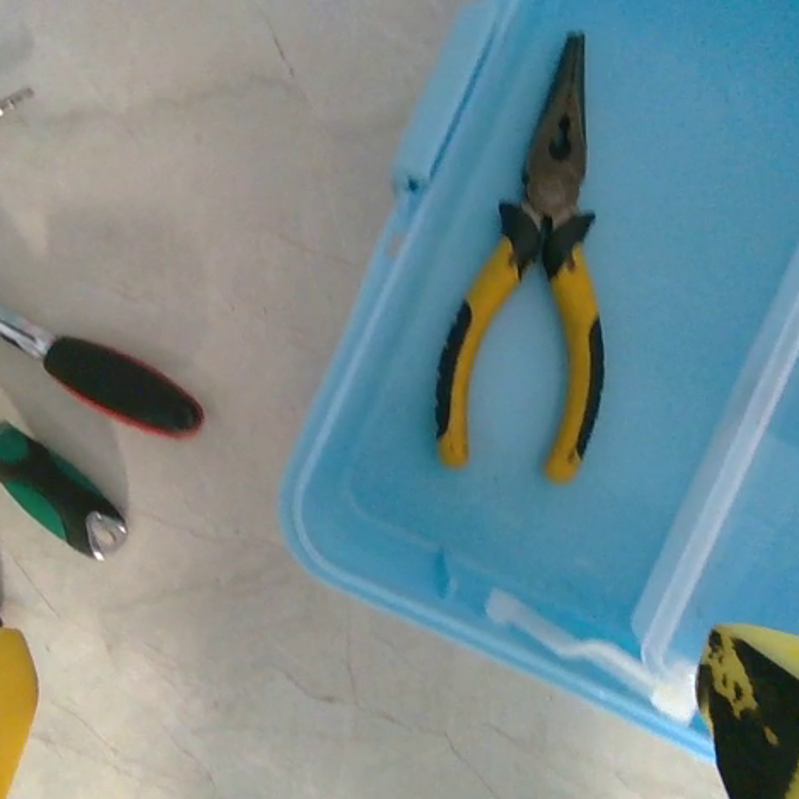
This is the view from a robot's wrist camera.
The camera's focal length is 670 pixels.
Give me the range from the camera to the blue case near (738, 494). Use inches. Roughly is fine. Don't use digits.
nine inches

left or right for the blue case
right

